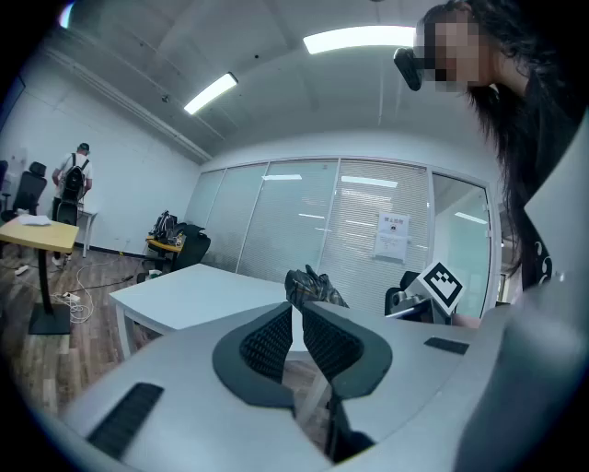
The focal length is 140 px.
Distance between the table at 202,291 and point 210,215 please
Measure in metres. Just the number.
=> 2.04
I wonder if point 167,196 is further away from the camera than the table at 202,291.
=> Yes
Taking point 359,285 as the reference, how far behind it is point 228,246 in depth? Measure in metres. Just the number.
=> 0.71
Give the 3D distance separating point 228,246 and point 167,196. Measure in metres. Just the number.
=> 2.06
